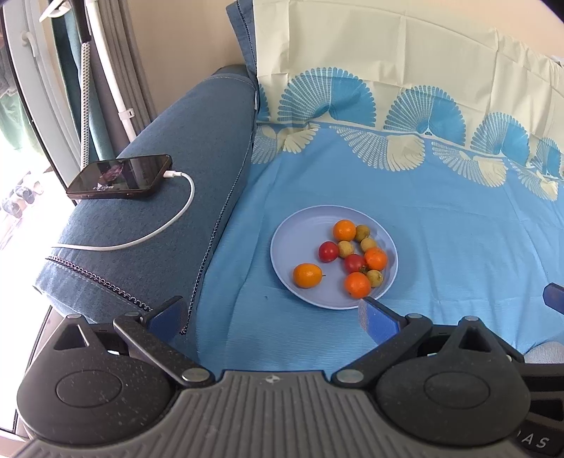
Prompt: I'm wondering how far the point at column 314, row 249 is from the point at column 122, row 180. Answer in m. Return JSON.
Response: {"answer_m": 0.293}

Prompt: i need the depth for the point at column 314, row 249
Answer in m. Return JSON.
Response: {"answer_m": 0.403}

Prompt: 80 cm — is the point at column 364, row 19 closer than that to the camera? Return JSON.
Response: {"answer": true}

